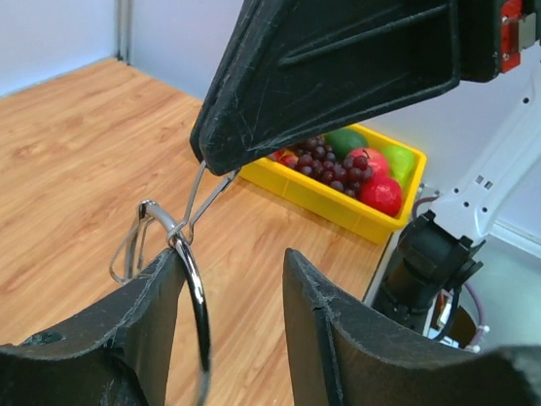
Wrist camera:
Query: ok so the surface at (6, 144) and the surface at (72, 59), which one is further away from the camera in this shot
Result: The surface at (72, 59).
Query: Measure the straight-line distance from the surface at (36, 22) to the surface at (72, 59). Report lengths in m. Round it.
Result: 0.12 m.
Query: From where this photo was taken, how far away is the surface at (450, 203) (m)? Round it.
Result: 0.48 m.
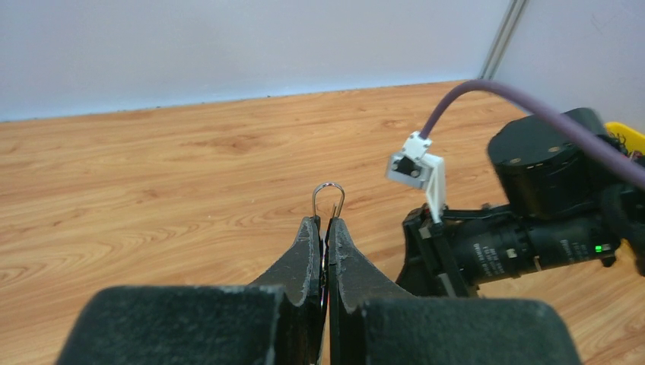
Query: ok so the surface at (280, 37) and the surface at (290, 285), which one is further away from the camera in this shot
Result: The surface at (280, 37).
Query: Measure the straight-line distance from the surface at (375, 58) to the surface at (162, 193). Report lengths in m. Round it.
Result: 0.56 m.
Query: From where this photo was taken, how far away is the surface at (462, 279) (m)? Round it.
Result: 0.27 m.
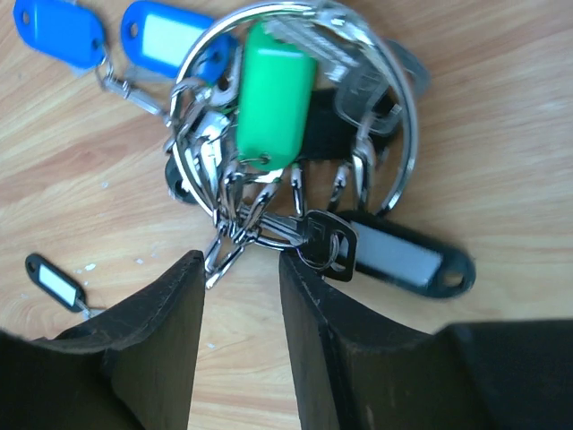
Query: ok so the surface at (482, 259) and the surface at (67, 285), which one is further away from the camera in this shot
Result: The surface at (67, 285).
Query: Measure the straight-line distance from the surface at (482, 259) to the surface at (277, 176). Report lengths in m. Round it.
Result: 0.07 m.
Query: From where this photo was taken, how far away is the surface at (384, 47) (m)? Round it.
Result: 0.10 m.
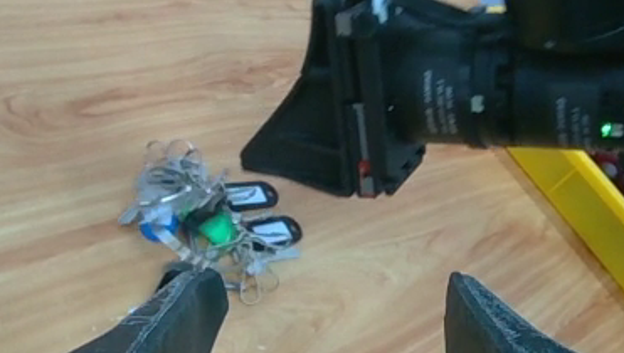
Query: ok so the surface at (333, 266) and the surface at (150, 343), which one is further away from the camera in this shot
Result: The surface at (333, 266).
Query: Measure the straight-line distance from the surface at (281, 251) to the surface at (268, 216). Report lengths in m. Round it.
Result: 0.03 m.
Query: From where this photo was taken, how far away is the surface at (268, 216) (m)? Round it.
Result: 0.50 m.
